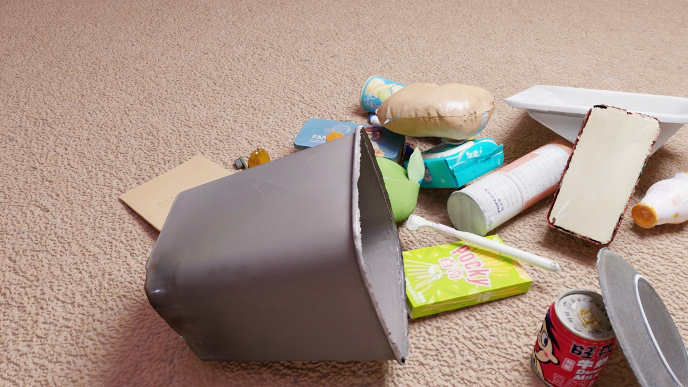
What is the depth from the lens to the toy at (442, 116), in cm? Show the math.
Edge pixels: (380, 104), (490, 115)
True size across the view: about 17.1 cm
Size in the image = sqrt((490 - 380)^2 + (115 - 104)^2) = 111 px
Focal length: about 490 px
Depth = focal length * true size / size in the image = 490 * 17.1 / 111 = 75.5 cm
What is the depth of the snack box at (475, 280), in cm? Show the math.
Edge pixels: (406, 302), (531, 279)
True size across the view: about 15.7 cm
Size in the image = sqrt((531 - 406)^2 + (302 - 279)^2) = 127 px
Depth = focal length * true size / size in the image = 490 * 15.7 / 127 = 60.6 cm
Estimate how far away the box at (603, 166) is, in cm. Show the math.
Edge pixels: (628, 111), (575, 236)
True size across the view: about 17.3 cm
Size in the image = sqrt((628 - 575)^2 + (236 - 111)^2) = 136 px
Depth = focal length * true size / size in the image = 490 * 17.3 / 136 = 62.3 cm
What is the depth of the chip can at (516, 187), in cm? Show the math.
Edge pixels: (448, 216), (571, 152)
True size across the view: about 19.8 cm
Size in the image = sqrt((571 - 448)^2 + (216 - 152)^2) = 139 px
Depth = focal length * true size / size in the image = 490 * 19.8 / 139 = 69.8 cm
